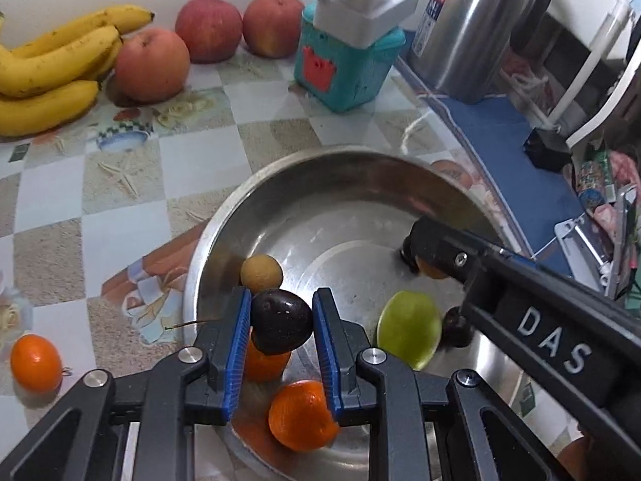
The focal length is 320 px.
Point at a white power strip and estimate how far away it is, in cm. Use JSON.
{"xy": [364, 14], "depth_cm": 18.3}
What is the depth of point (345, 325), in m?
0.094
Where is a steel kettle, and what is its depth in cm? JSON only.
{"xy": [488, 16], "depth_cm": 25.3}
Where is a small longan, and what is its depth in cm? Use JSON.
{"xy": [261, 272], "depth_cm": 17.8}
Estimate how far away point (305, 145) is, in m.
0.261
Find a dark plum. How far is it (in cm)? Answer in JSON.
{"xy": [281, 327], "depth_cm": 11.5}
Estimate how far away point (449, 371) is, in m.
0.174
